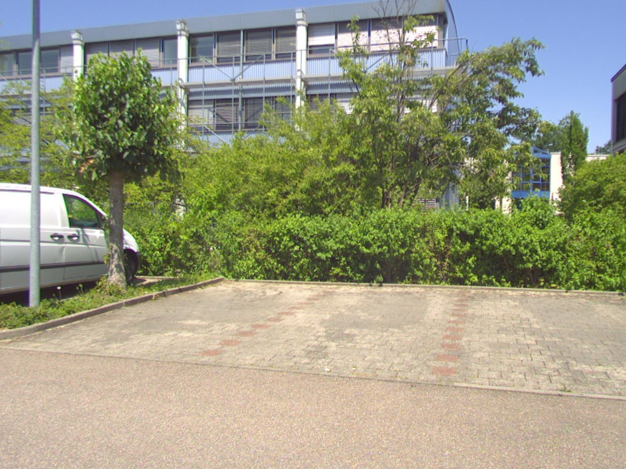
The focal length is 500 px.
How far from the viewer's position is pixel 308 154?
10616 millimetres

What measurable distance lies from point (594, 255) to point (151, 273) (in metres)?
8.96

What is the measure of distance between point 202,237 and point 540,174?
7704mm

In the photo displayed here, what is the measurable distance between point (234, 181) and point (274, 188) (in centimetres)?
170

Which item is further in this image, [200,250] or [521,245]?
[200,250]

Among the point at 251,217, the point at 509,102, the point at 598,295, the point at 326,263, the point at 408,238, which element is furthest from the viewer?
the point at 509,102

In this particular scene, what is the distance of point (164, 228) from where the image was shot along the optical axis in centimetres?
1118

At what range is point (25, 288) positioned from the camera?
802 centimetres

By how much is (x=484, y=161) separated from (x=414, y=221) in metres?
3.08

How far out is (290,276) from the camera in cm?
1079

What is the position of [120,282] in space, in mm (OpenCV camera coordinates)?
(-3017, 724, 8182)

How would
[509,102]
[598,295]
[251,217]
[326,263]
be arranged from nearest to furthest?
[598,295] → [326,263] → [251,217] → [509,102]

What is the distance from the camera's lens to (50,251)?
8.32 m

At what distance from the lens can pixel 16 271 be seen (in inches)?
305

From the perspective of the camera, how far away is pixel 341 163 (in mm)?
11110

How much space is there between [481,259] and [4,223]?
7754mm

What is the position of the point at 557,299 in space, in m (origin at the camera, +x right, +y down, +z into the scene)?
(3.93, 1.02, 7.88)

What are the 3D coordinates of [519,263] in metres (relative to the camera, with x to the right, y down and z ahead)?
(3.72, 0.51, 8.84)

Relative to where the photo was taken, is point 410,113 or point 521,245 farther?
point 410,113

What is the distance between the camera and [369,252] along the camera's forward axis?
9.45 meters

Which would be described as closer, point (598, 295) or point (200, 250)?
point (598, 295)

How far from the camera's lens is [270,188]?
11459 millimetres

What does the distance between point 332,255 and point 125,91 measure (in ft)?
15.0
